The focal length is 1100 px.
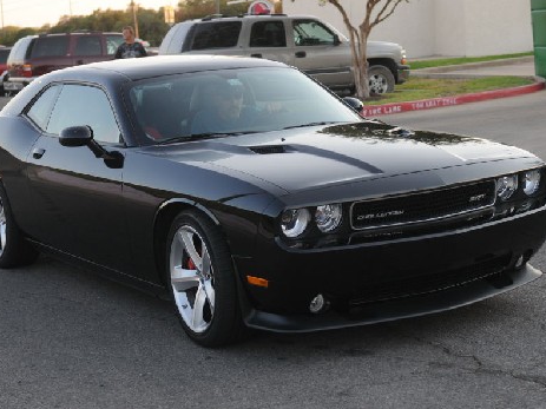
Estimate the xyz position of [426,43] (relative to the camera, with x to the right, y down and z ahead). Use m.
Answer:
(5.46, -5.75, 39.04)

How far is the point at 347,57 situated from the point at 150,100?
656 inches

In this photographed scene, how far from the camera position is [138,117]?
20.9 ft

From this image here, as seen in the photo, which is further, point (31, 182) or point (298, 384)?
point (31, 182)

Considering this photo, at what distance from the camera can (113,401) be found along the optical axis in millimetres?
4735

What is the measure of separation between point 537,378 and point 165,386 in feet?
5.31

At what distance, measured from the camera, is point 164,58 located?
7202 millimetres

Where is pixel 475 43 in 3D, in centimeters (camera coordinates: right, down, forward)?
(673, -536, 3637)

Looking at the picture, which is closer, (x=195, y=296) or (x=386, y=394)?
(x=386, y=394)

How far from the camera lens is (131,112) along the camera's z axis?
6395 mm

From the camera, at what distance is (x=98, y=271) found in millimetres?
6517

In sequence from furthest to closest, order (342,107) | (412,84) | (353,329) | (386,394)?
(412,84) > (342,107) > (353,329) > (386,394)

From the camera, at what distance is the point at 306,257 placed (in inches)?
195

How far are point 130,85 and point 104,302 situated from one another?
4.33ft

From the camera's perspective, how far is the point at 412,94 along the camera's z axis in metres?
22.2

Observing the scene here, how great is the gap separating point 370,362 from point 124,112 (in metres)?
2.27

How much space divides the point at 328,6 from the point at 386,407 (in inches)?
1480

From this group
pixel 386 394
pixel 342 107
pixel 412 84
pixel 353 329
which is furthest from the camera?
pixel 412 84

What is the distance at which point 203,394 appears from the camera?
15.6 feet

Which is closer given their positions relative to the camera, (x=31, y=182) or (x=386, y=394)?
(x=386, y=394)

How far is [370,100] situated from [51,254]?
15133 millimetres

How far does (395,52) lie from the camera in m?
23.6

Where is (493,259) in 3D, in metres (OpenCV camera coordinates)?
(1.10, 0.28, 5.49)
